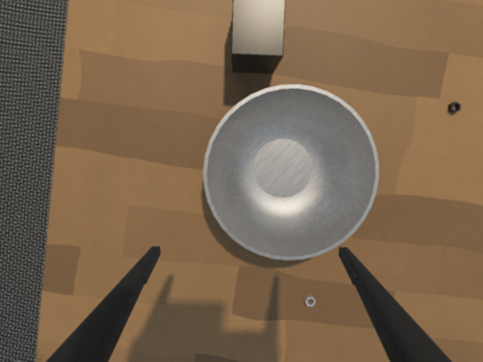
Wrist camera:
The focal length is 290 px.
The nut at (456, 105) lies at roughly twenty-nine centimetres from the camera.
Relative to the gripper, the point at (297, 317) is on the right.
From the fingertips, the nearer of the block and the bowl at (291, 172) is the bowl.
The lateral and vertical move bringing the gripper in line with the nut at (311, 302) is seven centimetres right and fourteen centimetres down.
